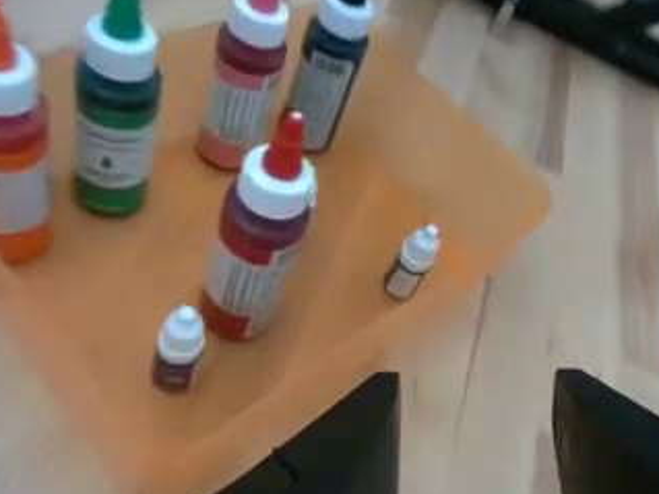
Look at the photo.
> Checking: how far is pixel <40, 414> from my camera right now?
11.0 in
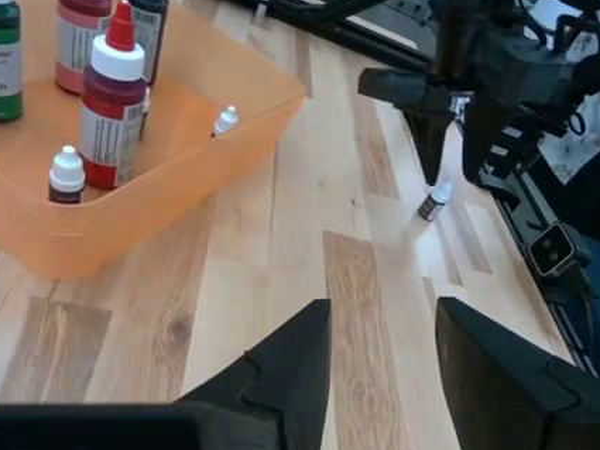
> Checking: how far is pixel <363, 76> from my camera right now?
14.6 in
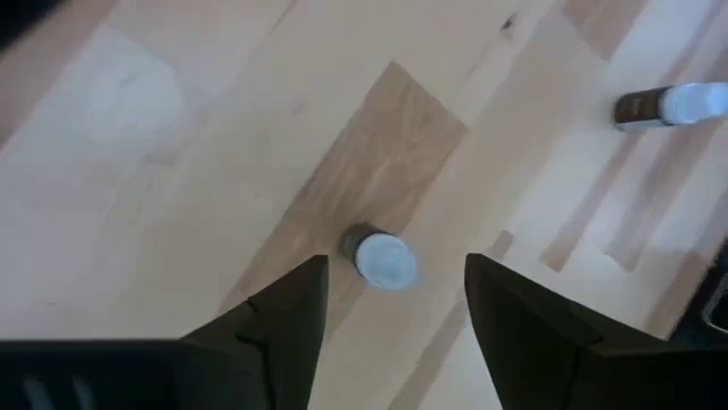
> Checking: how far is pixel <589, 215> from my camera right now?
7.8 in
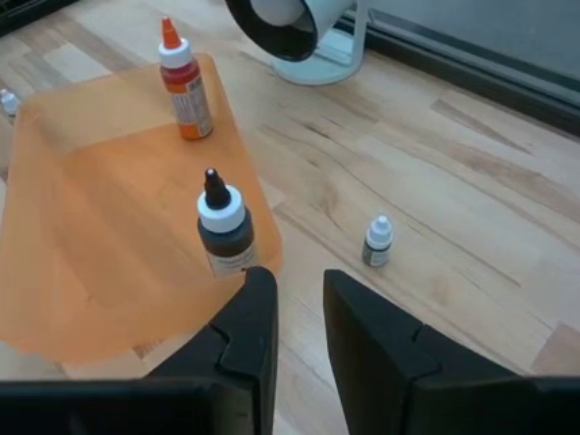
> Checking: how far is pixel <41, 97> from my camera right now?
15.5 in
